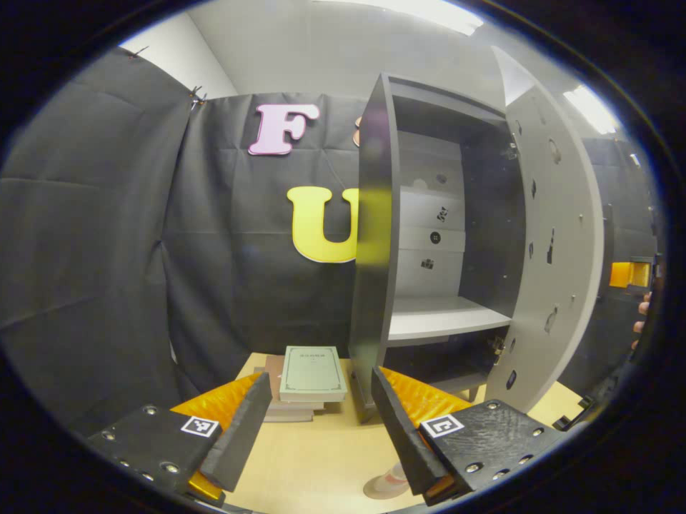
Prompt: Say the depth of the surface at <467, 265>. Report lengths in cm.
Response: Its depth is about 70.3 cm.

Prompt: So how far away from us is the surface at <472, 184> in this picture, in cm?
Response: That's 66.1 cm.

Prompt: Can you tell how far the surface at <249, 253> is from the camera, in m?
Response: Roughly 0.798 m from the viewpoint.

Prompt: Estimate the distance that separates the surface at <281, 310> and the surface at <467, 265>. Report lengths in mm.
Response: Close to 711 mm.

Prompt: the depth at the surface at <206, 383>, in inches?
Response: The camera is 30.3 in from the surface at <206, 383>.

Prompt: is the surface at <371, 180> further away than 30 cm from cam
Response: Yes

